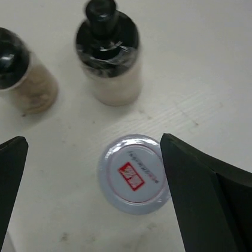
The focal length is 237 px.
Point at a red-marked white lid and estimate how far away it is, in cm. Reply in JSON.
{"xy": [135, 173], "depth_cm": 18.1}
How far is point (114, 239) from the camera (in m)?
0.257
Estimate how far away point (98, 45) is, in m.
0.193
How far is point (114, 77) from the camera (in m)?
0.214
